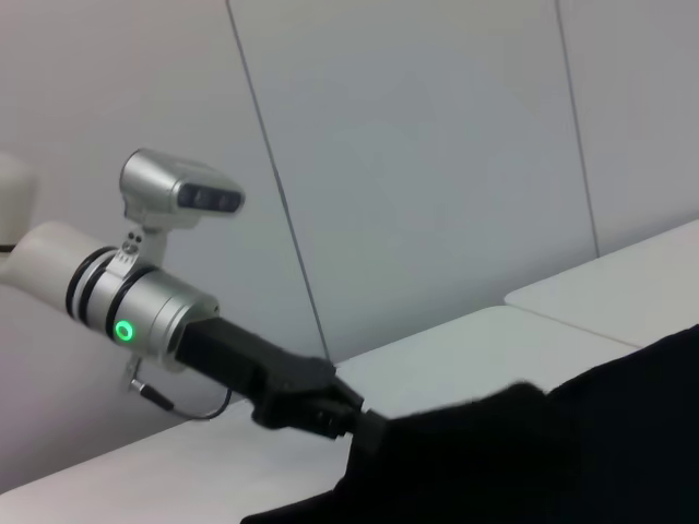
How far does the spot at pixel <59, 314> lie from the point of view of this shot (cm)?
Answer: about 72.9 centimeters
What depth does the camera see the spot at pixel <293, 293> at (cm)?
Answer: about 81.0 centimeters
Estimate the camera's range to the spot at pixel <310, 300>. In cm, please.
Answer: about 81.8 centimeters
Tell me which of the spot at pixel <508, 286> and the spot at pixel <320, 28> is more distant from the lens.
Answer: the spot at pixel <508, 286>
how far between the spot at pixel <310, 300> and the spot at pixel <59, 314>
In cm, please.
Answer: about 28.2 centimeters
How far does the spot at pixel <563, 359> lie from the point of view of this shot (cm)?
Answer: about 62.0 centimeters
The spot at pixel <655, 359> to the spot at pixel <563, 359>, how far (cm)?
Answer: about 8.3 centimeters
